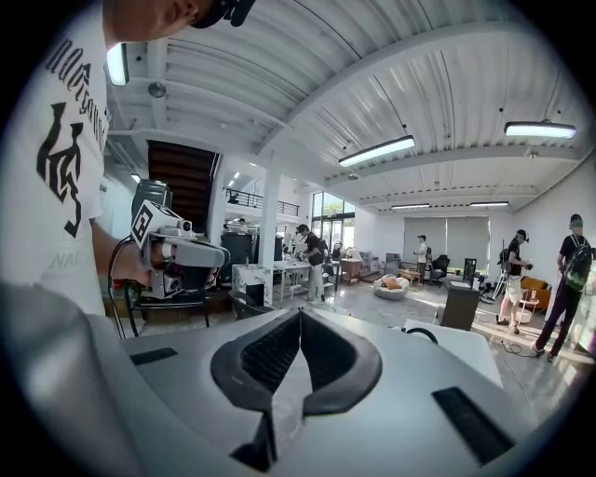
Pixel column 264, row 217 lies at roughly 251 cm from the camera.
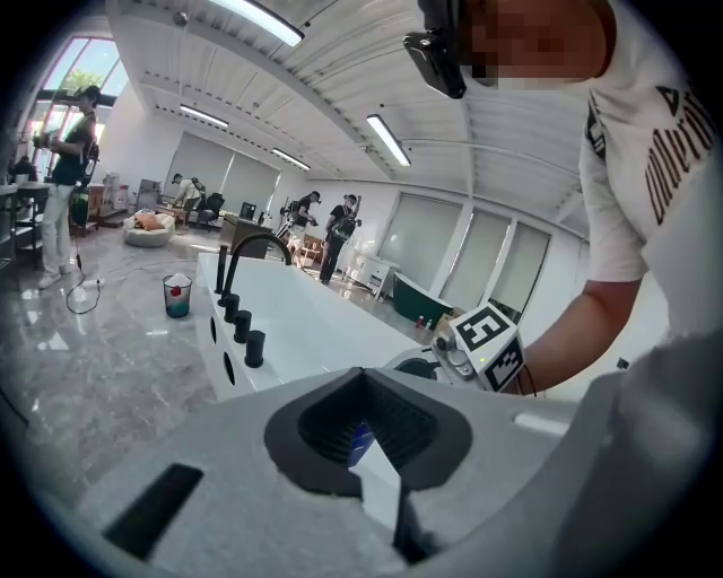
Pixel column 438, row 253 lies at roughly 351 cm from the camera.
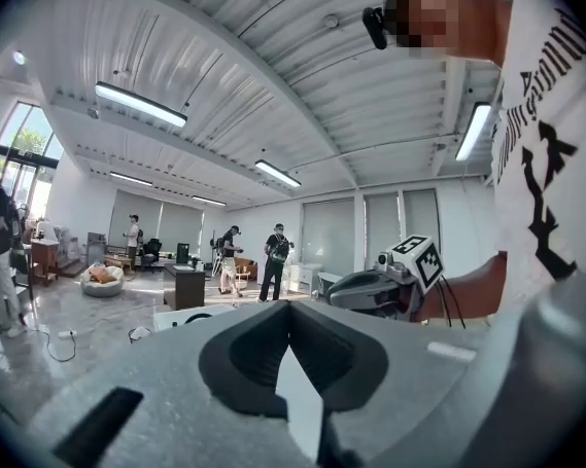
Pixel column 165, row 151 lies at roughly 237 cm from the camera.
